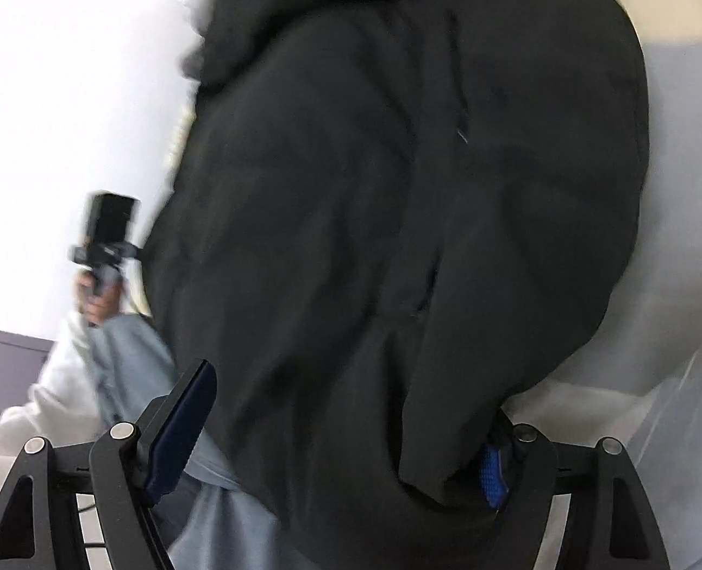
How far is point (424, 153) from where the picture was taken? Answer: 5.7 in.
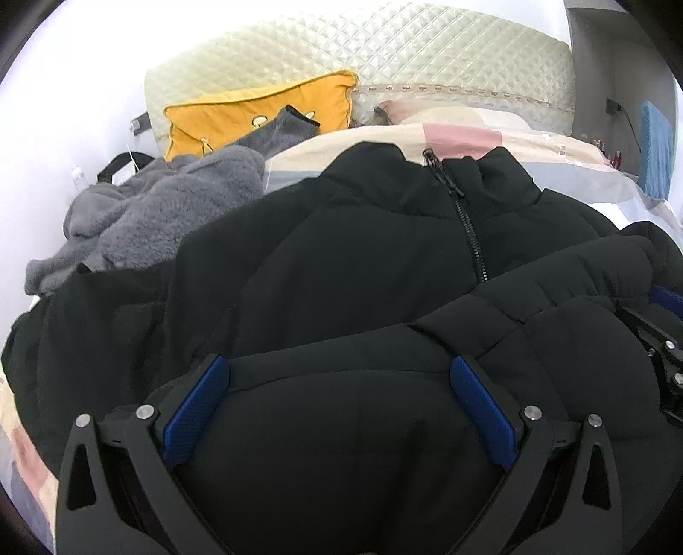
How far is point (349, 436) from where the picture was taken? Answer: 3.3 in.
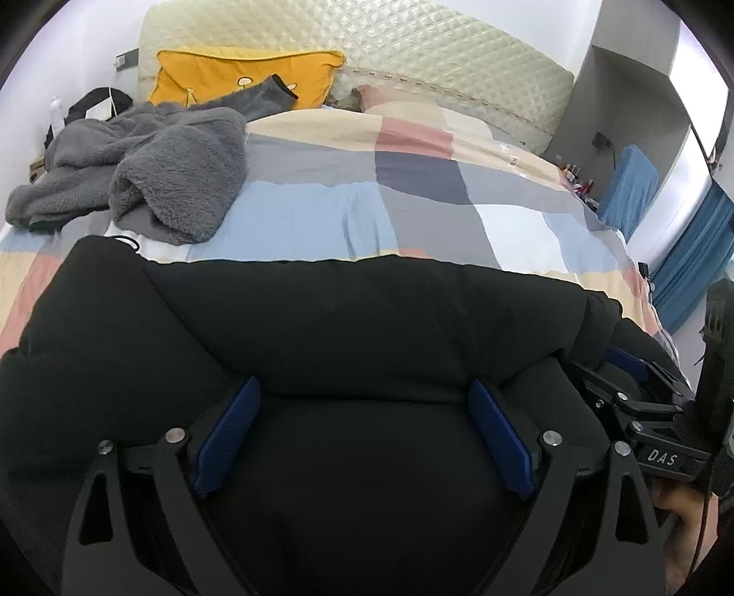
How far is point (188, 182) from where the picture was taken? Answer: 10.8 in.
